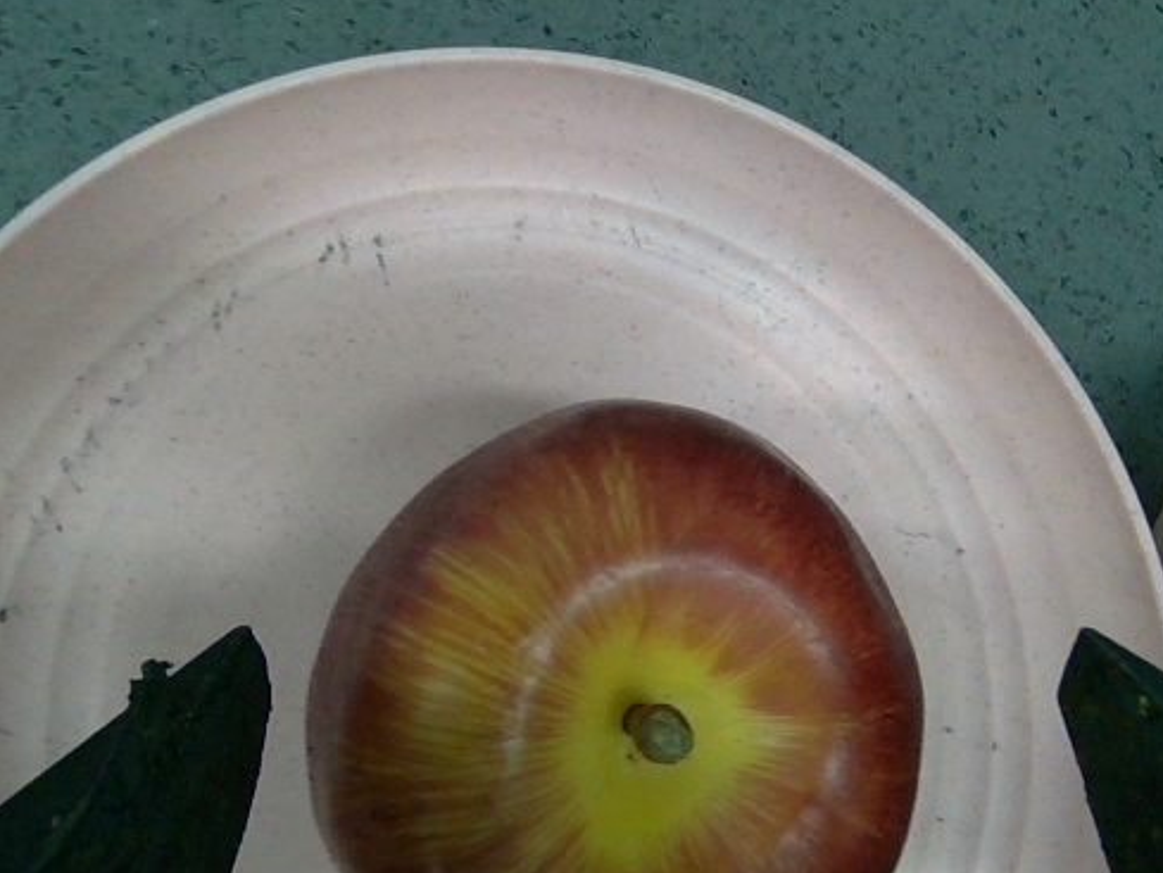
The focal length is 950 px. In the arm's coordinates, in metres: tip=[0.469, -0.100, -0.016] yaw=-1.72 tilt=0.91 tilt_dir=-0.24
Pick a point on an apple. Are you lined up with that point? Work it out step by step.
Apple: pixel (617, 845)
Where the gripper would land if it went straight down: (660, 662)
Error right in the image ≈ -0.004 m
Error up in the image ≈ -0.019 m
Image right, in the arm's axes = (cos(yaw), sin(yaw)) = (cos(-1.72), sin(-1.72)) = (-0.149, -0.989)
Image up, in the arm's axes = (-sin(yaw), cos(yaw)) = (0.989, -0.149)
Move = error right · image right + error up · image up = -0.004 · (-0.149, -0.989) + (-0.019) · (0.989, -0.149) = (-0.018, 0.007) m
Target = tip + move = (0.469, -0.100) + (-0.018, 0.007) = (0.451, -0.093) m
Length of the move = √((-0.018)² + 0.007²) = 0.019 m
Lined up (within 0.02 m)? 0.019 < 0.02, so yes
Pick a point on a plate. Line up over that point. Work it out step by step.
Plate: pixel (519, 260)
Where the gripper would land if it went straight down: (660, 662)
Error right in the image ≈ -0.014 m
Error up in the image ≈ 0.085 m
Image right, in the arm's axes = (cos(yaw), sin(yaw)) = (cos(-1.72), sin(-1.72)) = (-0.149, -0.989)
Image up, in the arm's axes = (-sin(yaw), cos(yaw)) = (0.989, -0.149)
Move = error right · image right + error up · image up = -0.014 · (-0.149, -0.989) + 0.085 · (0.989, -0.149) = (0.086, 0.001) m
Target = tip + move = (0.469, -0.100) + (0.086, 0.001) = (0.555, -0.099) m
Length of the move = √(0.086² + 0.001²) = 0.086 m
Already lined up (within 0.02 m)? 0.086 ≥ 0.02, so no
